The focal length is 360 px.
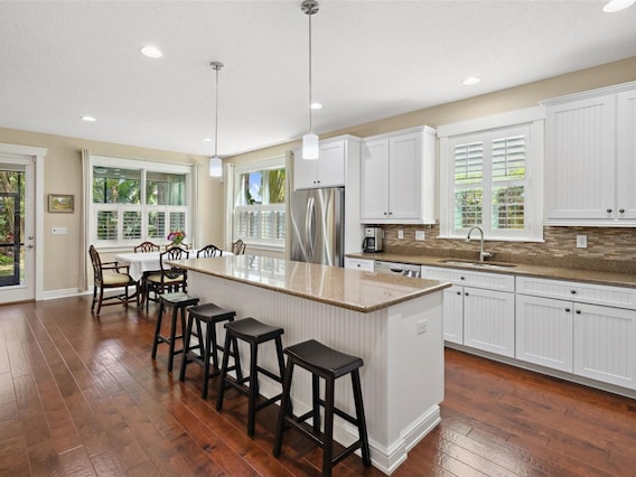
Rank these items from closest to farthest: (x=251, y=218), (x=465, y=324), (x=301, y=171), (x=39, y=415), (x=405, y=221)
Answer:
1. (x=39, y=415)
2. (x=465, y=324)
3. (x=405, y=221)
4. (x=301, y=171)
5. (x=251, y=218)

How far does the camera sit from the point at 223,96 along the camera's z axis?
3.99 metres

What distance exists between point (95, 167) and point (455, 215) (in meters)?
5.89

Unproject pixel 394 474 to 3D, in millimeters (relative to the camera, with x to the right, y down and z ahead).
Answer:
(393, 1214, 1871)

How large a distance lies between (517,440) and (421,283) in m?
1.06

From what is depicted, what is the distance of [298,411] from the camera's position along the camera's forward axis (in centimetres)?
238

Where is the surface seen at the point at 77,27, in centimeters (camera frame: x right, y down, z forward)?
(-174, -152, 254)

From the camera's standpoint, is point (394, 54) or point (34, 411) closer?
point (34, 411)

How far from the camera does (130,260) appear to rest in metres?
4.99

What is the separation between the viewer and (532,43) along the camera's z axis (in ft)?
9.27

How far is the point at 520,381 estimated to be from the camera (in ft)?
9.84

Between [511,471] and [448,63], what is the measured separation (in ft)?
9.89

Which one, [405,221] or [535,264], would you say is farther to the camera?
[405,221]

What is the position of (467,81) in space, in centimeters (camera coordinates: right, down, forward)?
(145, -153, 355)

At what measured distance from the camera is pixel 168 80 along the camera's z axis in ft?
11.4

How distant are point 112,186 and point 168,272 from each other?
2511mm

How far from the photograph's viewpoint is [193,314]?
9.14ft

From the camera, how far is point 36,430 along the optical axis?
2.17 metres

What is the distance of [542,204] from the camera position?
3551mm

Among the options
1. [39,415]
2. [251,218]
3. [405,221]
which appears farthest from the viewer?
[251,218]

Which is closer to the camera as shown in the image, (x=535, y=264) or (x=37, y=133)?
(x=535, y=264)

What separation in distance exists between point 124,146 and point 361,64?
5032 mm

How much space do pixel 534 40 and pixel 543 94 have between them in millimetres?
909
